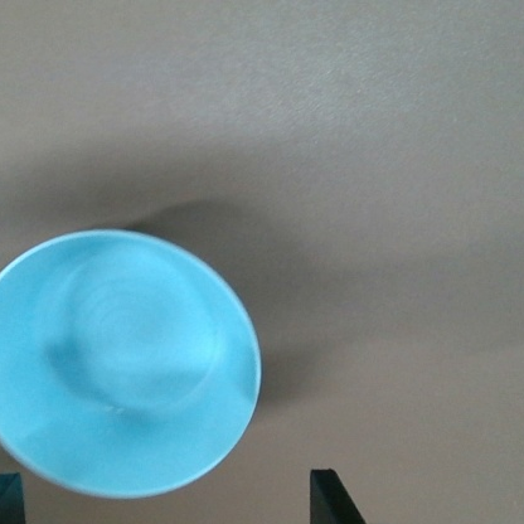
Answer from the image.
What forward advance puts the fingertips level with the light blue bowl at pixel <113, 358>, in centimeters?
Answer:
Approx. 8.9 cm.
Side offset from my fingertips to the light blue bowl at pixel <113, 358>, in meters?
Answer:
0.032 m left, roughly.
